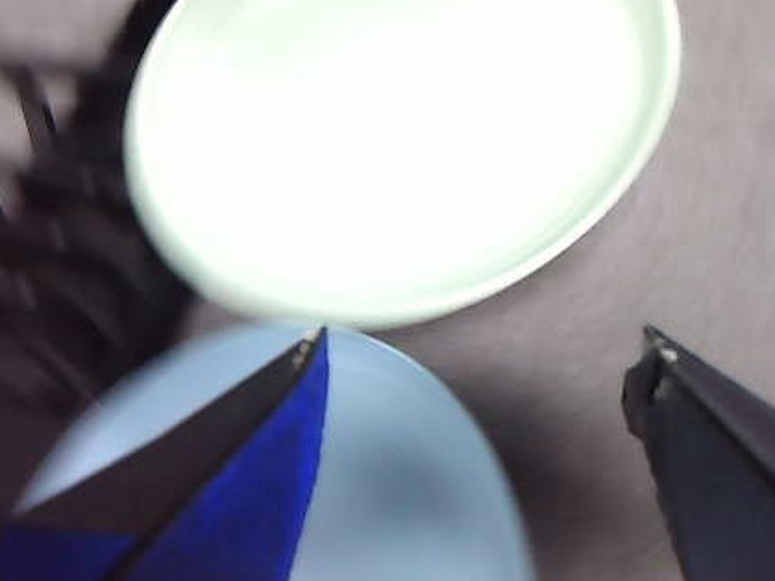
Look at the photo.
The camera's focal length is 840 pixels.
Compared with the fingertips, the green plate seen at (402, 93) sits off to the side by 3 cm to the left.
The forward distance from the fingertips along the tool axis to the green plate is 22 cm.
